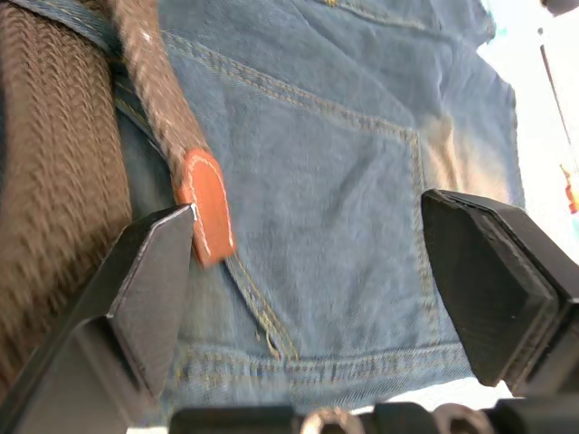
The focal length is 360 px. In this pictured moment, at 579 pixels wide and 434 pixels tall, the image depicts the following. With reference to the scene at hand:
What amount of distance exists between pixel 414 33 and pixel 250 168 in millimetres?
216

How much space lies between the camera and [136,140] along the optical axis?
0.123 meters

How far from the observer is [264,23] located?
0.608 ft

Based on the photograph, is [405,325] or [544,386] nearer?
[544,386]

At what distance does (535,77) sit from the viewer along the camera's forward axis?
0.532m

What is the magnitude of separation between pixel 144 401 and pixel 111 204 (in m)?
0.052

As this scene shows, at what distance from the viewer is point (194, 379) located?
4.59 inches

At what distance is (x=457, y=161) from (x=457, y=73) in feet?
0.282

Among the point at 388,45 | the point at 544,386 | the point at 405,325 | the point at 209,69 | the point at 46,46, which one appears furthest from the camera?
the point at 388,45

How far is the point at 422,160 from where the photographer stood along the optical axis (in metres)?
0.254

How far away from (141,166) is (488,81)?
1.201ft

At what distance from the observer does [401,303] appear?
20.5 cm

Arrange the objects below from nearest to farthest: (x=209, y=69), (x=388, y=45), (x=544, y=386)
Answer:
(x=544, y=386)
(x=209, y=69)
(x=388, y=45)

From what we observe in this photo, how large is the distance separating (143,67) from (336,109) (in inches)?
4.93

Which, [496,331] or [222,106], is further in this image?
[222,106]

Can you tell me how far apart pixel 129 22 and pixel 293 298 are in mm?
120

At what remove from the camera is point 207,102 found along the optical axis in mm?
154

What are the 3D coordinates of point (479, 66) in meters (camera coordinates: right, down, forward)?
(0.191, -0.148, 0.348)

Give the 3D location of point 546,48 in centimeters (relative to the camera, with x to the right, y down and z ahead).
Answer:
(39.2, -25.3, 53.0)

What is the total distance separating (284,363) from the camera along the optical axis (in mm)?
146

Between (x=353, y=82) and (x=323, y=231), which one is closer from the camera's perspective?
(x=323, y=231)

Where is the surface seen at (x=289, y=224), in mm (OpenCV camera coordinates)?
(1, 5, 166)

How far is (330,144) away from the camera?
0.654 ft
